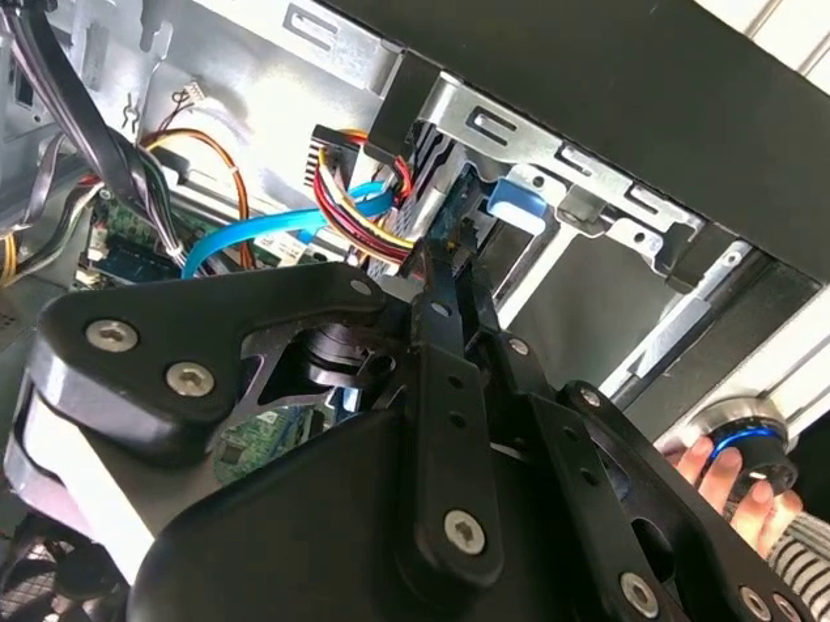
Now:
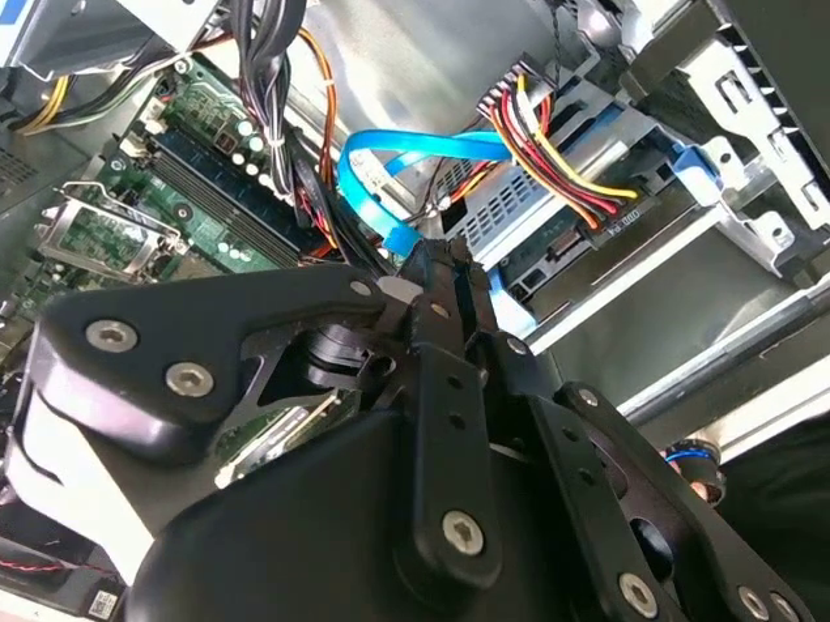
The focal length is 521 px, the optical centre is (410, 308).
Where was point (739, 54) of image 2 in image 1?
[474, 88]
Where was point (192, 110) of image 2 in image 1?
[130, 227]
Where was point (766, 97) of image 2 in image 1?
[528, 119]
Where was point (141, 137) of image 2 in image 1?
[90, 266]
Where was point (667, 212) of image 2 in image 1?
[512, 245]
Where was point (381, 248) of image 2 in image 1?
hidden
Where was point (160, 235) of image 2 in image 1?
hidden
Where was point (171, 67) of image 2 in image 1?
[97, 197]
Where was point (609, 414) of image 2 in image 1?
on the gripper
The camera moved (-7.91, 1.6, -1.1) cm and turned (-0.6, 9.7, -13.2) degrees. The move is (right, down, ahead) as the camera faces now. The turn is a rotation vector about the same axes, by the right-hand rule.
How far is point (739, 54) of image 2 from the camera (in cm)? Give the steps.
Match in image 1: (474, 88)
Lens distortion: small
Corrected for the turn = (474, 88) rotated by (0.6, -9.7, 13.2) degrees = (435, 95)
Parallax in x = 435 - 739 = -304 px
Pixels from centre = 435 - 410 = 25 px
Depth = (focal length * move right - pixels from centre * move ahead) / parallax = (521 * (-7.91) - 25 * (-1.1)) / (-304) = (-4121.11 - (-27.5)) / (-304) = -4093.61 / (-304) = 13.5 cm
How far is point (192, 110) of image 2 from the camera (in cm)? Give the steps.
Match in image 1: (130, 227)
Lens distortion: small
Corrected for the turn = (130, 227) rotated by (0.6, -9.7, 13.2) degrees = (35, 132)
Parallax in x = 35 - 192 = -157 px
Pixels from centre = 35 - 410 = -375 px
Depth = (focal length * move right - pixels from centre * move ahead) / parallax = (521 * (-7.91) - (-375) * (-1.1)) / (-157) = (-4121.11 - 412.5) / (-157) = -4533.61 / (-157) = 28.9 cm
